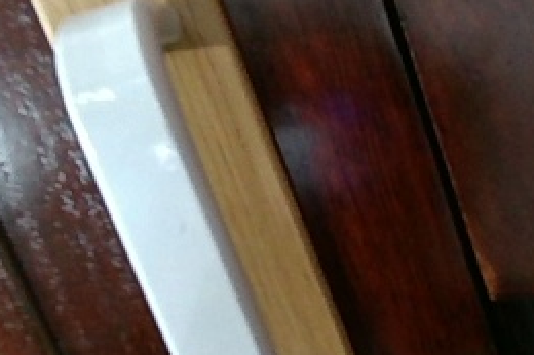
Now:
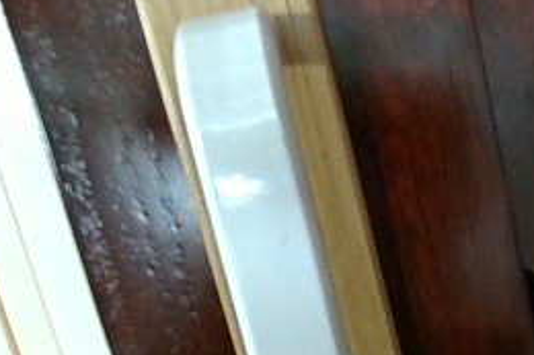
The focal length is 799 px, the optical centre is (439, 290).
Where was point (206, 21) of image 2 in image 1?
moved
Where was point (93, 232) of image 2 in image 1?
moved
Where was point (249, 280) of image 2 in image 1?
moved
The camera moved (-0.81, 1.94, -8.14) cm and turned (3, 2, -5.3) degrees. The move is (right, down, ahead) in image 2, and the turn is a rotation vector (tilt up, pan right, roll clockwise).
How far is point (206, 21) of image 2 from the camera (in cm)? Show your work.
In image 1: it moved, so can't triangulate
Depth by eye ~ 11.0 cm
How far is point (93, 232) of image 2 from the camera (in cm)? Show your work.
In image 1: it moved, so can't triangulate
Depth by eye ~ 14.9 cm
